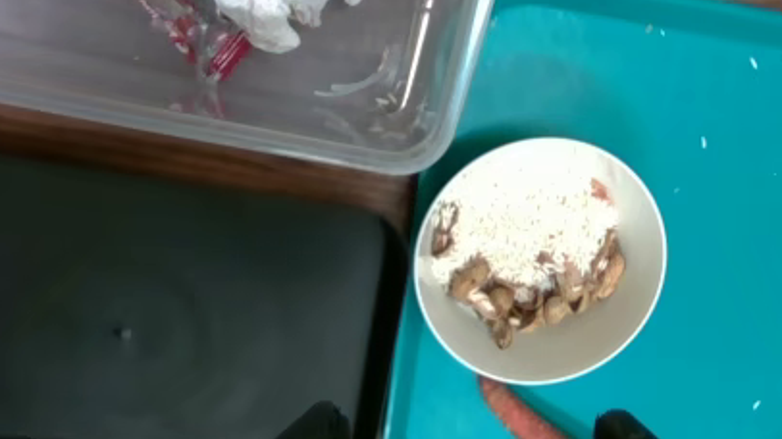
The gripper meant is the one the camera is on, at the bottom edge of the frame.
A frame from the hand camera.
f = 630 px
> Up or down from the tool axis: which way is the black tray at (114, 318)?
down
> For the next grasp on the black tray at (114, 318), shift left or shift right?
left
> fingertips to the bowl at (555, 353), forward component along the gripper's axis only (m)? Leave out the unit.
0.183
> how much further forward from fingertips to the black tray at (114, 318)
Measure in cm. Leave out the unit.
18.4
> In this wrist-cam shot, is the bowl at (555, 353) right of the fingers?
yes
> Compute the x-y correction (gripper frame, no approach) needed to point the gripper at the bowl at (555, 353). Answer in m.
0.042 to the right, then 0.131 down
